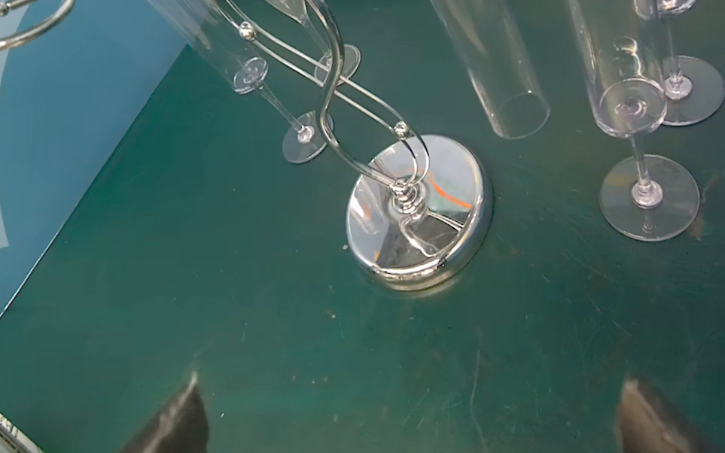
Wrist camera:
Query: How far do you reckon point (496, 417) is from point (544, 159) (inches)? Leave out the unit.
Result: 8.0
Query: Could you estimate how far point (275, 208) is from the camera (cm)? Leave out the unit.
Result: 58.9
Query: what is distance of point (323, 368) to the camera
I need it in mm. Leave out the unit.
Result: 472
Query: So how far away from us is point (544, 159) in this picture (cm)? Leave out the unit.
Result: 44.5
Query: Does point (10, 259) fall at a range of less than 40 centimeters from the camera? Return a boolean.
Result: false
